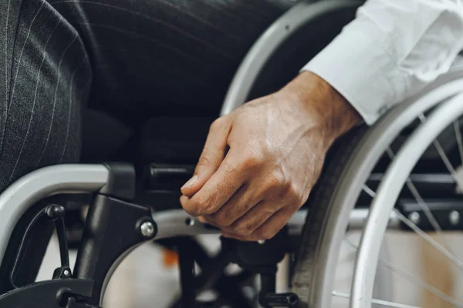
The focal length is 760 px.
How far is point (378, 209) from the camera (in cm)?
79.7
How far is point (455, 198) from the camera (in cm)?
106.9
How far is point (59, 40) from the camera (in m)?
0.739
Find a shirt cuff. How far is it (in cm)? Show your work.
Location: (359, 68)
Endpoints: (341, 32), (383, 113)
Apparent span = √((383 − 341)² + (113 − 32)²) = 91 px
Physical span ≈ 9.5 cm
Depth = focal length × physical span / apparent span = 760 × 9.5 / 91 = 79.3 cm
